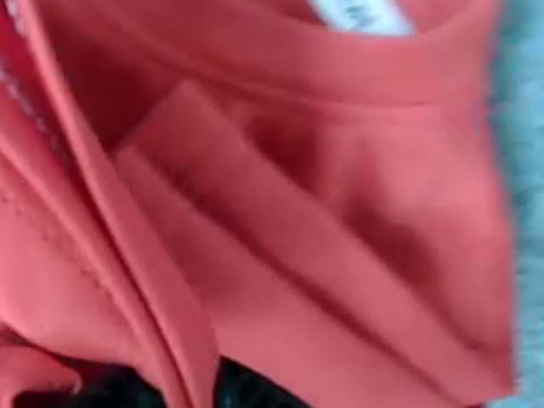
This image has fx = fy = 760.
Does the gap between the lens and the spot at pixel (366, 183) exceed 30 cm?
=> nope
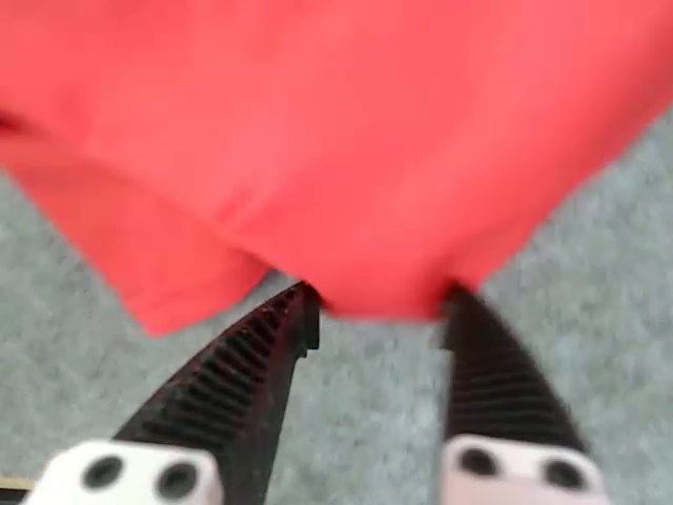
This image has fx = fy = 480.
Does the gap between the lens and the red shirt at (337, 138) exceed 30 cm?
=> nope
